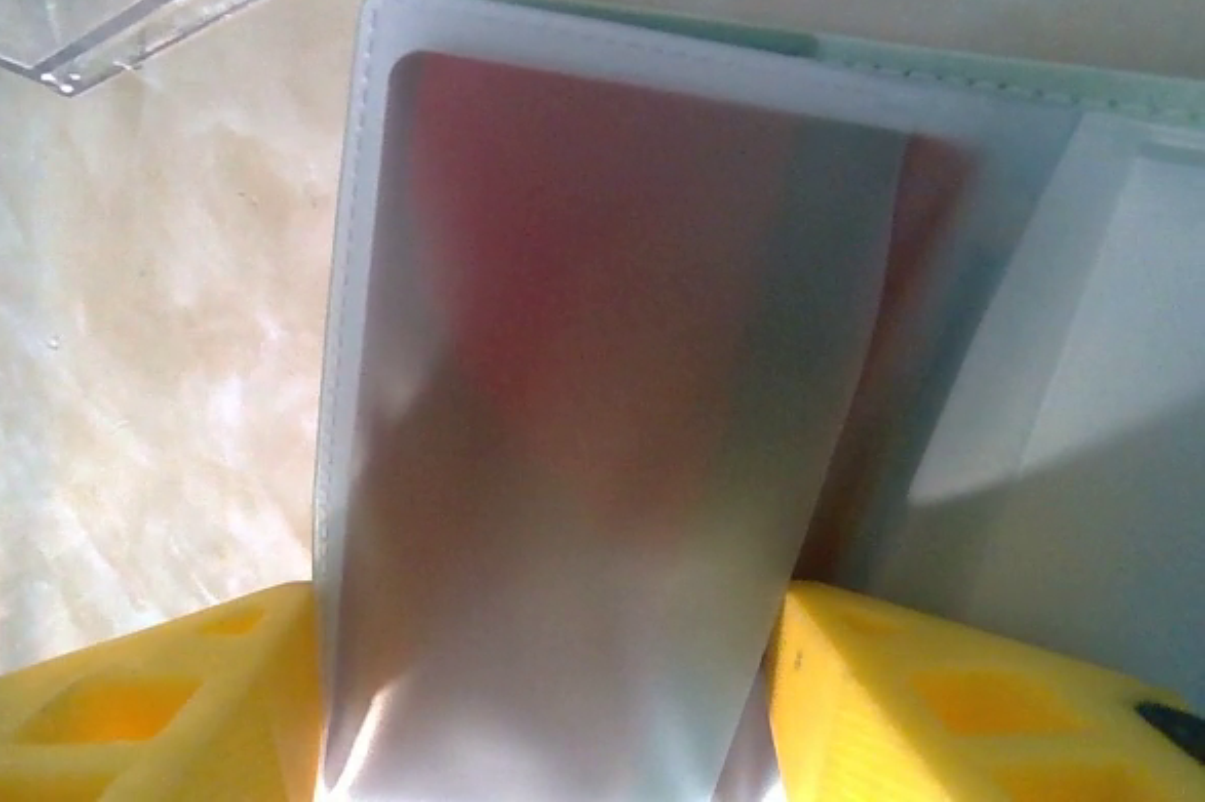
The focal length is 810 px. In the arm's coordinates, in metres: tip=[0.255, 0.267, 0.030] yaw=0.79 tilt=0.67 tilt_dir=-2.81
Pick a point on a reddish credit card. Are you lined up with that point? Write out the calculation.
Reddish credit card: pixel (569, 228)
Going straight down, the gripper lands at: (553, 623)
Gap right in the image ≈ 0.007 m
Gap up in the image ≈ 0.046 m
Image right, in the arm's axes = (cos(yaw), sin(yaw)) = (cos(0.79), sin(0.79)) = (0.704, 0.710)
Image up, in the arm's axes = (-sin(yaw), cos(yaw)) = (-0.710, 0.704)
Move = gap right × image right + gap up × image up = 0.007 × (0.704, 0.710) + 0.046 × (-0.710, 0.704) = (-0.028, 0.037) m
Goal = tip + move = (0.255, 0.267) + (-0.028, 0.037) = (0.227, 0.304) m
Length of the move = √((-0.028)² + 0.037²) = 0.046 m
Lined up (within 0.02 m)? 0.046 ≥ 0.02, so no
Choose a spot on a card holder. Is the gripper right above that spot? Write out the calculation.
Card holder: pixel (588, 23)
Going straight down, the gripper lands at: (553, 623)
Gap right in the image ≈ 0.007 m
Gap up in the image ≈ 0.065 m
Image right, in the arm's axes = (cos(yaw), sin(yaw)) = (cos(0.79), sin(0.79)) = (0.704, 0.710)
Image up, in the arm's axes = (-sin(yaw), cos(yaw)) = (-0.710, 0.704)
Move = gap right × image right + gap up × image up = 0.007 × (0.704, 0.710) + 0.065 × (-0.710, 0.704) = (-0.041, 0.051) m
Goal = tip + move = (0.255, 0.267) + (-0.041, 0.051) = (0.214, 0.318) m
Length of the move = √((-0.041)² + 0.051²) = 0.065 m
Lined up (within 0.02 m)? 0.065 ≥ 0.02, so no
